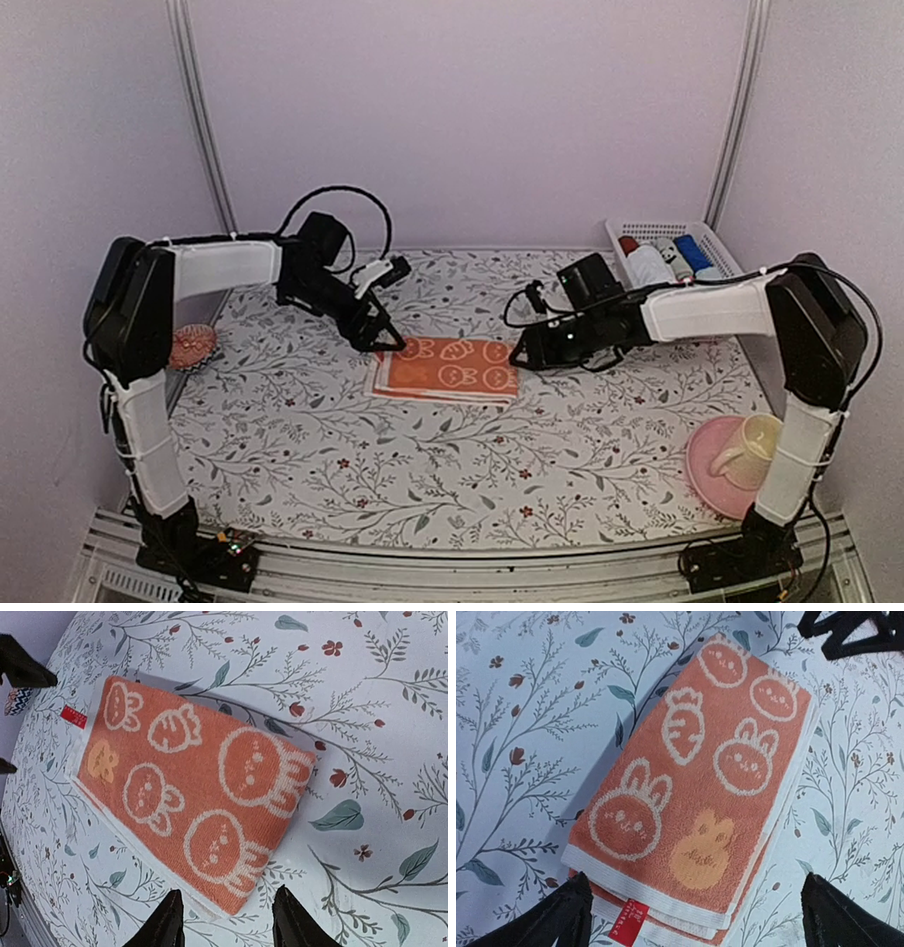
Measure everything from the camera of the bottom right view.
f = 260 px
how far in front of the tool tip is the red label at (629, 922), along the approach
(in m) 0.018 m.
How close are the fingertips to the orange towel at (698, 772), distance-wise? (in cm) 10.5 cm.
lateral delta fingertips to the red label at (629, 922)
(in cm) 4.3 cm to the left.
